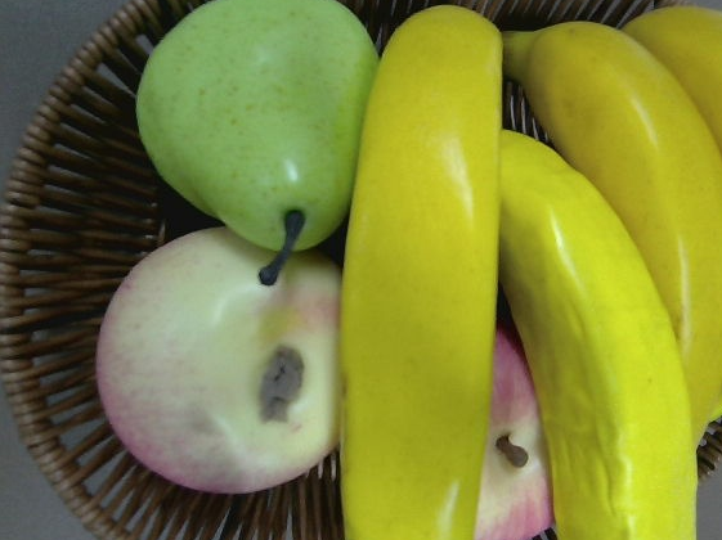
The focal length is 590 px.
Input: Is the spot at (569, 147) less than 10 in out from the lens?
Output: yes
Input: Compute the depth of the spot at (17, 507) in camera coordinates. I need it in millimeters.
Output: Its depth is about 216 mm.
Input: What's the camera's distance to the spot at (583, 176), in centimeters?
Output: The depth is 16.5 cm.
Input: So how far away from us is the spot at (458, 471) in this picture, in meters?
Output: 0.142 m from the camera.
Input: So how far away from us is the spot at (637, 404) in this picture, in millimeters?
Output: About 155 mm.
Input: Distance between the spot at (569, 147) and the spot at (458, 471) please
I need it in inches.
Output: Estimated: 4.0 in.
